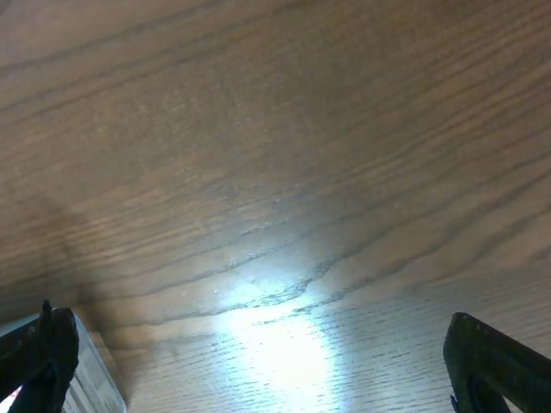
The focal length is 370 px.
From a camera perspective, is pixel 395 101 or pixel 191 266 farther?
pixel 191 266

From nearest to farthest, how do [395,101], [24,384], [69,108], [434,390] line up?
[24,384], [395,101], [69,108], [434,390]

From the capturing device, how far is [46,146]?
0.843 feet

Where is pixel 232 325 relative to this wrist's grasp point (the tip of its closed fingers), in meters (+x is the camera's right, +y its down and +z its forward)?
(-0.028, 0.054, 0.181)

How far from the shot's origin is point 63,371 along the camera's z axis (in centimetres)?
8.7

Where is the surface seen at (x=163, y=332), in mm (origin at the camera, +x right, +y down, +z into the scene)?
(-87, 97, 284)

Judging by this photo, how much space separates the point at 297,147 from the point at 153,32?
116mm

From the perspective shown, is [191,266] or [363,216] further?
[191,266]

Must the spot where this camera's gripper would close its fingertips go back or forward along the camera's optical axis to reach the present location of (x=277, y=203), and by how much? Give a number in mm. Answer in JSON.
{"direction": "forward", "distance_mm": 154}

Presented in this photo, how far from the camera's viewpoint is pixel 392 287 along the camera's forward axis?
0.254 meters

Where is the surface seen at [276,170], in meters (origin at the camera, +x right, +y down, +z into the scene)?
(0.000, -0.024, 0.243)

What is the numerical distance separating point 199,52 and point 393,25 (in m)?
0.116

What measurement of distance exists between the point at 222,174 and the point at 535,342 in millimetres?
236

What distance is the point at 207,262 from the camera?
265 millimetres

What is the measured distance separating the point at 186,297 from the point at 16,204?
147mm

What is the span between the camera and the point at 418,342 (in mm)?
262

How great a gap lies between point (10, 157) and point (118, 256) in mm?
106

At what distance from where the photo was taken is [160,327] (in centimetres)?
28.4

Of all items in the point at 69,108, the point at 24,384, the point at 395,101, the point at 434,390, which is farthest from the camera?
the point at 434,390

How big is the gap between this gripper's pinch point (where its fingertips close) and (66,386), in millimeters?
49

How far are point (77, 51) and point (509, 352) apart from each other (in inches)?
10.78

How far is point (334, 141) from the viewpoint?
0.770 ft

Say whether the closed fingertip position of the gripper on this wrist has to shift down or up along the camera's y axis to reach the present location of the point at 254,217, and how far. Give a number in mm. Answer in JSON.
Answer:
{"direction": "up", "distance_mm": 27}

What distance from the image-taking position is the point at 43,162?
0.260 m

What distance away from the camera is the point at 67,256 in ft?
0.910

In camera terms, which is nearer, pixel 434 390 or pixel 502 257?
pixel 502 257

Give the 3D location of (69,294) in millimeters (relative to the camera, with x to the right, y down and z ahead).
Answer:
(-162, 69, 286)
